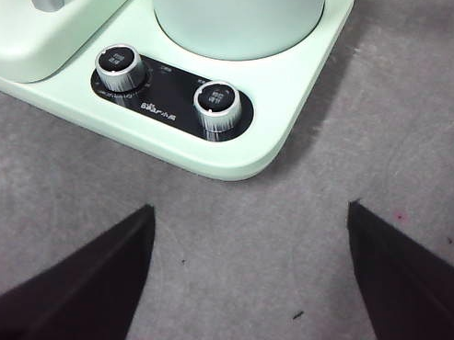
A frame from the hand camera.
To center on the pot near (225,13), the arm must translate left.
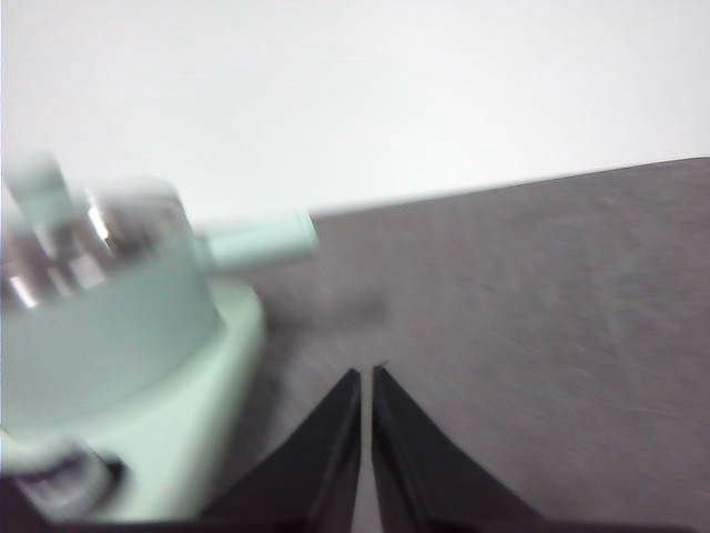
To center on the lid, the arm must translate left.
